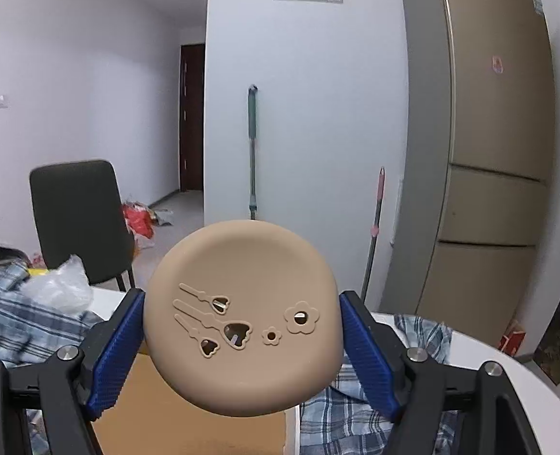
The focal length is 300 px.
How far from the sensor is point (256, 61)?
1.197 meters

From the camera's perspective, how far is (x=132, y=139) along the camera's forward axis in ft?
8.998

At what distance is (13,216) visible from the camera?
1310 mm

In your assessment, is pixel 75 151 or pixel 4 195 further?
pixel 75 151

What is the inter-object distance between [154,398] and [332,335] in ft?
0.924

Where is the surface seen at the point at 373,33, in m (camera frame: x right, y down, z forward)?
(0.463, -0.877, 1.105)

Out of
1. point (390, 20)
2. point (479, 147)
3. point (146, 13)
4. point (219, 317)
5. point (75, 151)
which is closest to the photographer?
point (219, 317)

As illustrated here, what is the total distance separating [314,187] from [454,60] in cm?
84.1

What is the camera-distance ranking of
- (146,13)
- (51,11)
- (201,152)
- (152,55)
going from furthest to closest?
(201,152) → (152,55) → (146,13) → (51,11)

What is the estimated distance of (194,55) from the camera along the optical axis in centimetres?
353.1

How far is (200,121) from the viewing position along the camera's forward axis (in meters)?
3.834

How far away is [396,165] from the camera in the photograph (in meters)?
1.297

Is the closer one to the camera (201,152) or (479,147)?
(479,147)

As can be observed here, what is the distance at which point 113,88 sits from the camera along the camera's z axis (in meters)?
2.234

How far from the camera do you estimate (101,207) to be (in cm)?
96.5

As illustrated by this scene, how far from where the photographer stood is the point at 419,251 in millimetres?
1065

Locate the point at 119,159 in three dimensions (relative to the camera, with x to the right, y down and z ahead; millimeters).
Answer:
(-1569, -671, 2556)

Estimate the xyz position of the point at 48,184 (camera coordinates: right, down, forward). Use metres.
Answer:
(-0.818, -0.147, 0.811)

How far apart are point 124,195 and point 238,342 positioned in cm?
306.6

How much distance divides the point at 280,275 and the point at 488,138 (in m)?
0.991

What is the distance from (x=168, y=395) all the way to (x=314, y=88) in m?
1.273

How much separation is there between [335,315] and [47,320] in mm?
401
